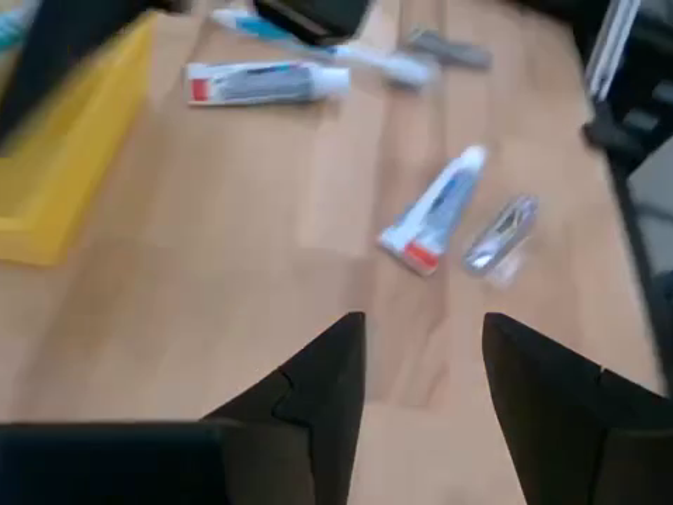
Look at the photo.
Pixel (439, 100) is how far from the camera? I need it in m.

0.351

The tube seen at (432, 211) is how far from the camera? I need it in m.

0.275

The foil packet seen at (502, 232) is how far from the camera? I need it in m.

0.285

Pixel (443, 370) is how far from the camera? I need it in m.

0.236

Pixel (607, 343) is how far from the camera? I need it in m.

0.269

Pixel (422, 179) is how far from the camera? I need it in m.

0.304

